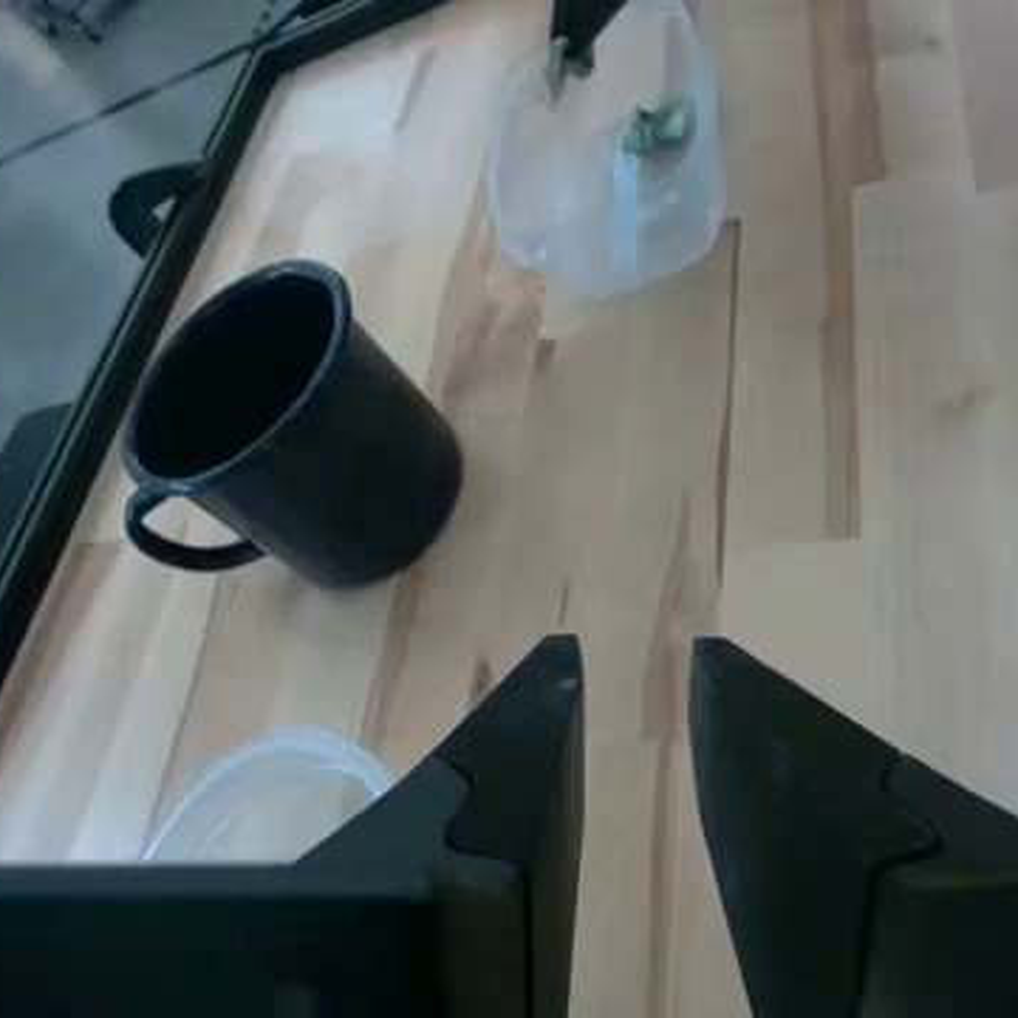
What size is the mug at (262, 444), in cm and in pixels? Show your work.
Physical span ≈ 12.1 cm
Edges: (179, 330), (363, 584)
Apparent span = √((363 − 179)² + (584 − 330)²) = 314 px
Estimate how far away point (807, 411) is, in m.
0.313
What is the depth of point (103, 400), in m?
0.513
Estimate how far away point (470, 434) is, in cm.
38.4
